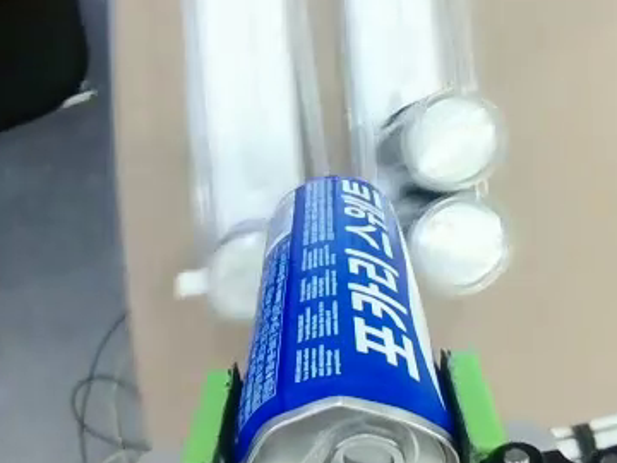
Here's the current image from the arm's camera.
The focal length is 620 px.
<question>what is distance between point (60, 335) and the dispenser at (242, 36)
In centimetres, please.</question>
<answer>116.8 centimetres</answer>
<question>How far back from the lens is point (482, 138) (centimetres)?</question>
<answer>32.8 centimetres</answer>
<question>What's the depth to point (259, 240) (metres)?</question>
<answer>0.333 metres</answer>
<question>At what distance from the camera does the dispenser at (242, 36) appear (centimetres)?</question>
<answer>46.2 centimetres</answer>
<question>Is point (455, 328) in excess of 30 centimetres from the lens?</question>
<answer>yes</answer>
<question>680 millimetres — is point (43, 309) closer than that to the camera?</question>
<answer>no</answer>
